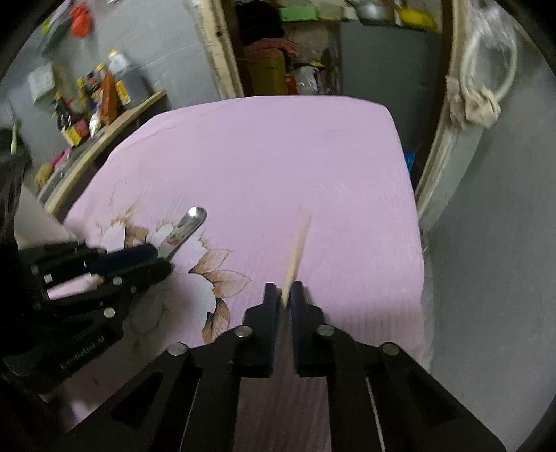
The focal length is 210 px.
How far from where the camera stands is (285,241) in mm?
146

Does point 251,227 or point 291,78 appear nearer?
point 251,227

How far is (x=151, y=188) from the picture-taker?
7.87 inches

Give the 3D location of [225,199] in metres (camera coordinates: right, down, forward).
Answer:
(-0.046, -0.030, 0.174)

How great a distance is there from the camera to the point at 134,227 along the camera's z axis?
6.74 inches

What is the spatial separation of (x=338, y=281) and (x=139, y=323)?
14.1 cm

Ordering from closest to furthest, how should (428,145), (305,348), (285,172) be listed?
(305,348)
(285,172)
(428,145)

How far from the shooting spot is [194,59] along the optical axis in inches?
17.35

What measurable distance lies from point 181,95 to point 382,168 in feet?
2.298

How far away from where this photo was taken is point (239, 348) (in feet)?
0.233

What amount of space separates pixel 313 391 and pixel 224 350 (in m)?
0.062

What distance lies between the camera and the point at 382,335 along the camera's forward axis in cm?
10.3

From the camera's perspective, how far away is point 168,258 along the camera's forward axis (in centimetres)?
15.0

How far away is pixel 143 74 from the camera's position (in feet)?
1.529

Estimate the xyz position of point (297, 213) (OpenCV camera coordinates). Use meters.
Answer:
(0.014, -0.016, 0.157)

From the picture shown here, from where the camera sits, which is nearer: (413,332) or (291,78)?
(413,332)

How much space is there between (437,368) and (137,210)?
993mm
